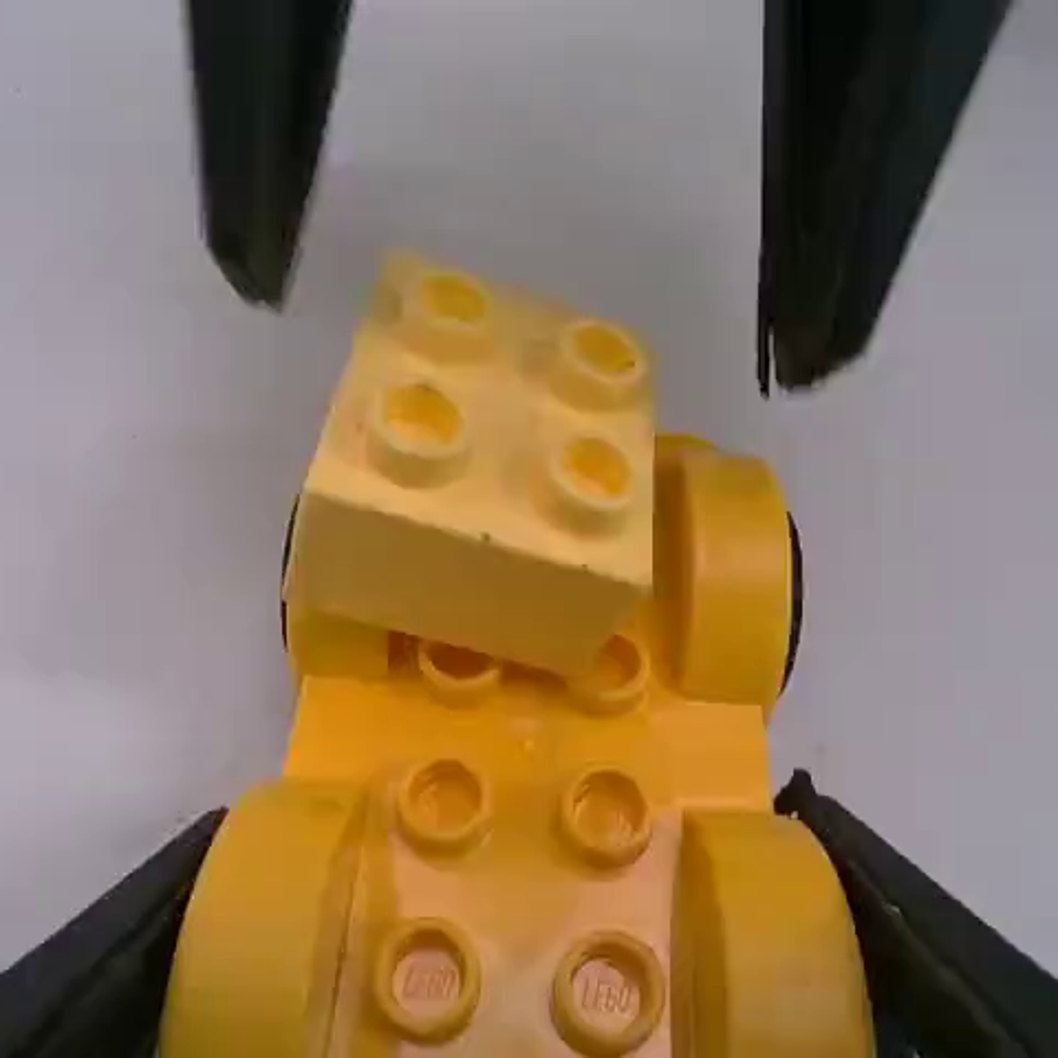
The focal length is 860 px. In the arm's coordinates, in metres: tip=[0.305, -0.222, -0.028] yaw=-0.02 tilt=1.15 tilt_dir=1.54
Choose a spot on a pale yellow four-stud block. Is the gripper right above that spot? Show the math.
Pale yellow four-stud block: at (488, 452)
Where the gripper would land: (517, 849)
Gap right in the picture ≈ -0.003 m
Gap up in the picture ≈ 0.024 m
Picture right, in the arm's axes = (cos(yaw), sin(yaw)) = (cos(-0.02), sin(-0.02)) = (1.000, -0.020)
Picture up, in the arm's axes = (-sin(yaw), cos(yaw)) = (0.020, 1.000)
Move = gap right × picture right + gap up × picture up = -0.003 × (1.000, -0.020) + 0.024 × (0.020, 1.000) = (-0.003, 0.024) m
Goal = tip + move = (0.305, -0.222) + (-0.003, 0.024) = (0.302, -0.198) m
Length of the move = √((-0.003)² + 0.024²) = 0.024 m
Lined up (within 0.02 m)? 0.024 ≥ 0.02, so no
